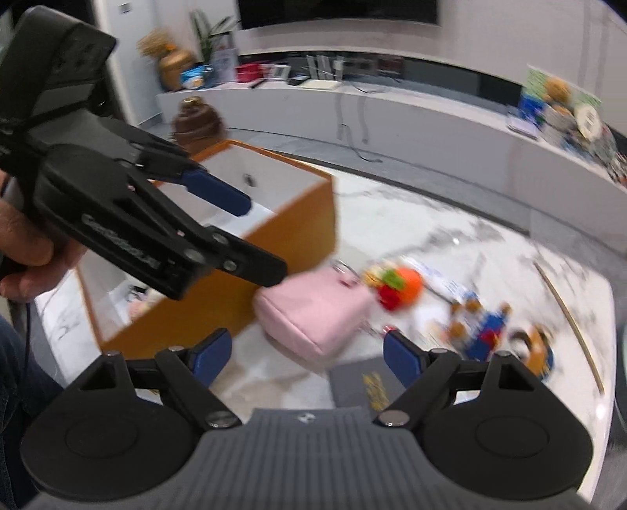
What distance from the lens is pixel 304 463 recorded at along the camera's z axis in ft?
0.135

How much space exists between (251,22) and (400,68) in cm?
93.0

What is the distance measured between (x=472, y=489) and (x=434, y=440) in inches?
0.57

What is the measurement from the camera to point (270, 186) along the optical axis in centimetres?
42.2

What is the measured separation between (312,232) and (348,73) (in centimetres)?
142.4

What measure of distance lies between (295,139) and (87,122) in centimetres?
160.3

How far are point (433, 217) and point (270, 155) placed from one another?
0.262 metres

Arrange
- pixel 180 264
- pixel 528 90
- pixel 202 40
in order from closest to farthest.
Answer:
pixel 180 264 → pixel 528 90 → pixel 202 40

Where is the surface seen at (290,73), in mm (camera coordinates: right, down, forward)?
(-112, -1176, 1547)

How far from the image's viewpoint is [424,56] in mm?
1085

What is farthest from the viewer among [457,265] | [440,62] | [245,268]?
[440,62]

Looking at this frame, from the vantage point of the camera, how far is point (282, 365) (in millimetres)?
296

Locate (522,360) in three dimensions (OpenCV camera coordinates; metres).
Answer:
(0.201, 0.091, 0.210)

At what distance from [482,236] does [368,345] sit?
255 mm

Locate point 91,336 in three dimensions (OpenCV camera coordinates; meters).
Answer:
(-0.317, 0.106, 0.334)

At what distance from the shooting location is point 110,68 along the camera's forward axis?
166.1 centimetres

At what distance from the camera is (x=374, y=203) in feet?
1.521

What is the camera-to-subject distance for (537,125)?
0.939 m

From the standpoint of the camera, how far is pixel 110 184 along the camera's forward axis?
0.091 metres

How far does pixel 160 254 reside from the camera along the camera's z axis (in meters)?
0.088

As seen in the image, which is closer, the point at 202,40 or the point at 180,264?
the point at 180,264

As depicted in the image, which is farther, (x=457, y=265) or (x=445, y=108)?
(x=445, y=108)

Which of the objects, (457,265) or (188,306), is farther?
(457,265)
